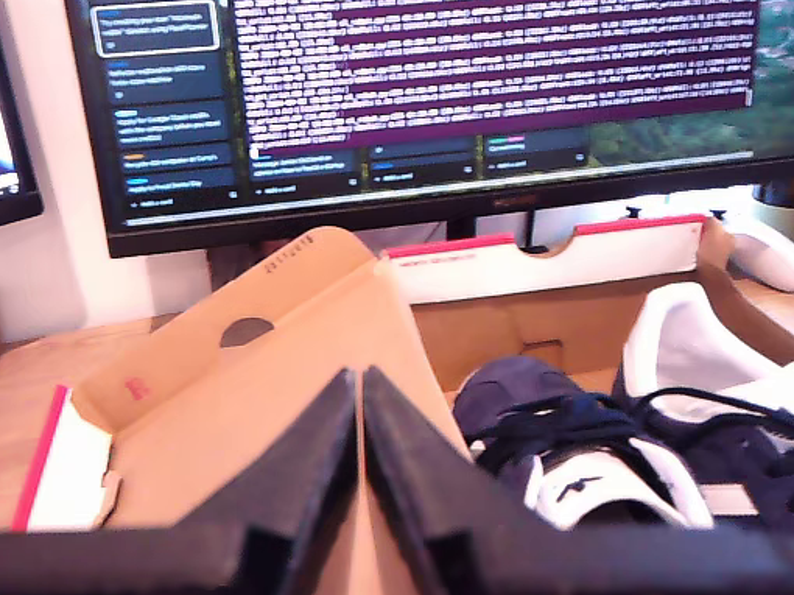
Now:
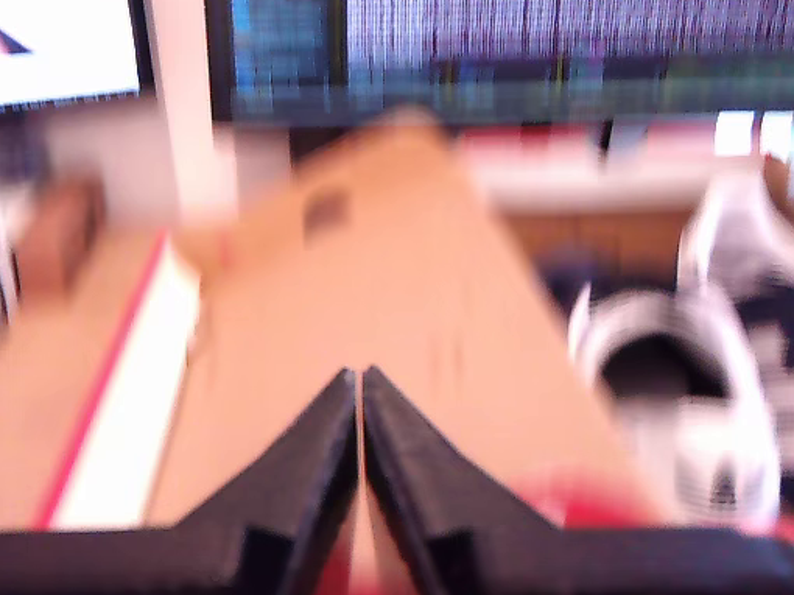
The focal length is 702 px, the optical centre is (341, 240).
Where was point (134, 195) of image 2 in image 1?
[34, 308]
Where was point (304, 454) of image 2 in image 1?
on the gripper
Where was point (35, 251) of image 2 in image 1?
out of view
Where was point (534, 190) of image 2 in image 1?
[467, 289]
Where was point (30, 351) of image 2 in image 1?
out of view
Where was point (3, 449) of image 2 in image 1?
out of view
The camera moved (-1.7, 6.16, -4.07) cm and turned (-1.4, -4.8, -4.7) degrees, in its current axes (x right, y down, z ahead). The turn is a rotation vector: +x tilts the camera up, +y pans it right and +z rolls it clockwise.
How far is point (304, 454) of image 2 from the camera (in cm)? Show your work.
Match in image 1: it moves with the camera, so can't triangulate
Depth by eye ≈ 8.1 cm
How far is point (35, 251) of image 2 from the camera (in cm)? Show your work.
Match in image 1: out of view, so can't triangulate
Depth by eye ≈ 47.4 cm
